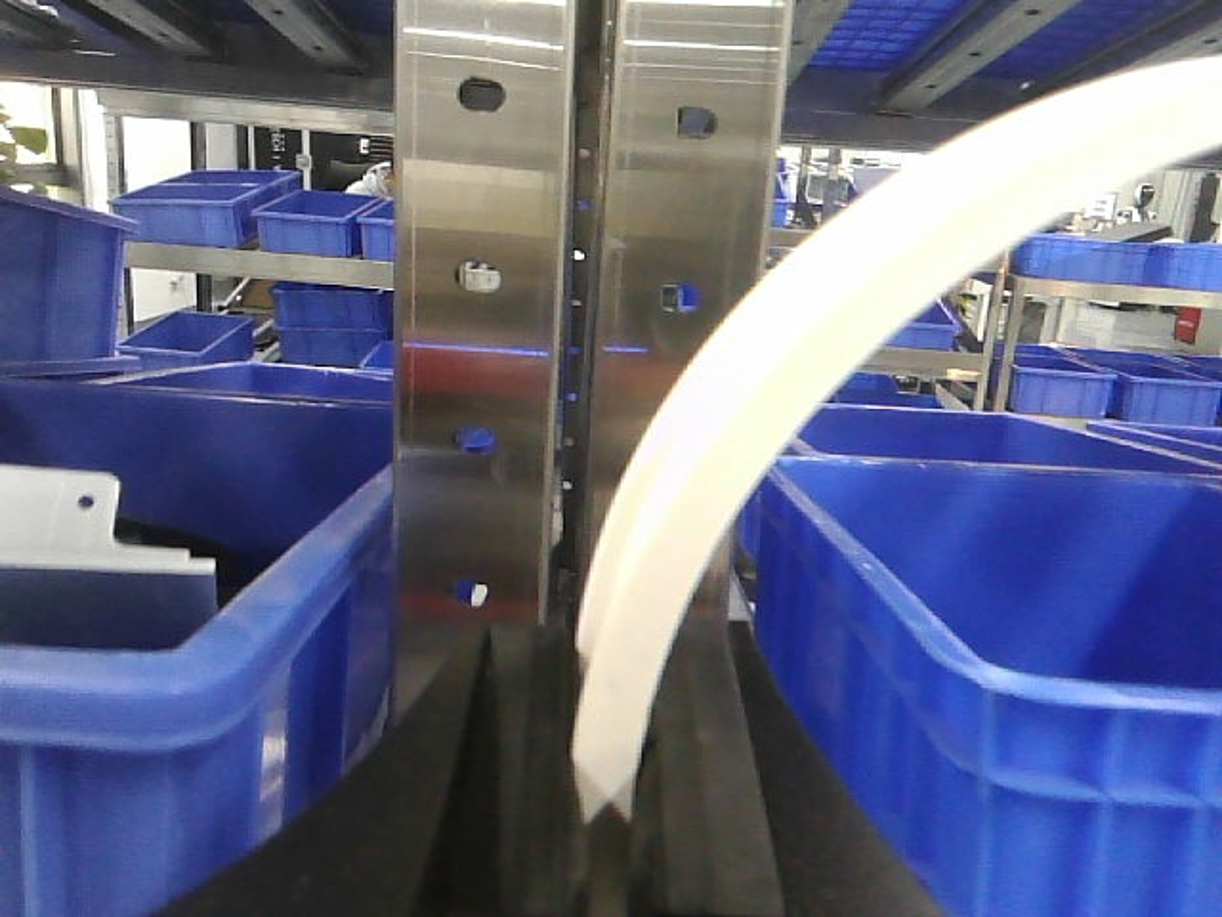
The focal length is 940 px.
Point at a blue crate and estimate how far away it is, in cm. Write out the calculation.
Location: (62, 253)
Endpoints: (67, 205), (67, 360)
Size in pixels = 360 − 205 = 155 px
Physical size ≈ 14.5 cm
Distance from the camera = focal length × physical size / size in pixels = 940 × 14.5 / 155 = 87.9 cm
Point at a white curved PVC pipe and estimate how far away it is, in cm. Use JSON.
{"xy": [923, 230], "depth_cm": 8.6}
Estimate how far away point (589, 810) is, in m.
0.093
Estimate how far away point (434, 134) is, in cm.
25.9
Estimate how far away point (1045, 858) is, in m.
0.266
